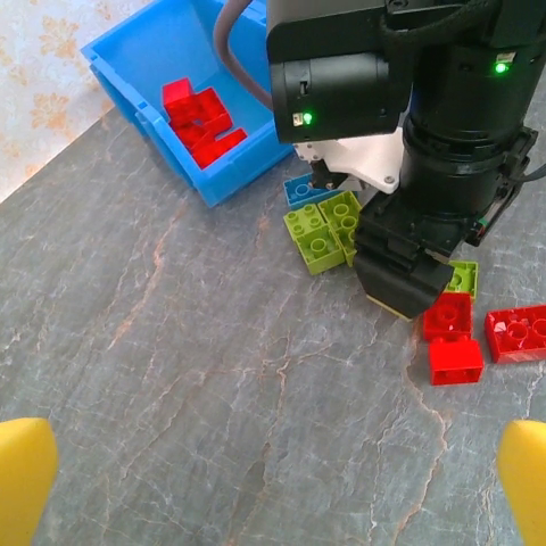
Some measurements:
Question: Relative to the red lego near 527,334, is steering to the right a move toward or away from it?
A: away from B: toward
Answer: B

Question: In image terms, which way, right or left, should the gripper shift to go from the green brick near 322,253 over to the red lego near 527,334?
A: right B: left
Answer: A

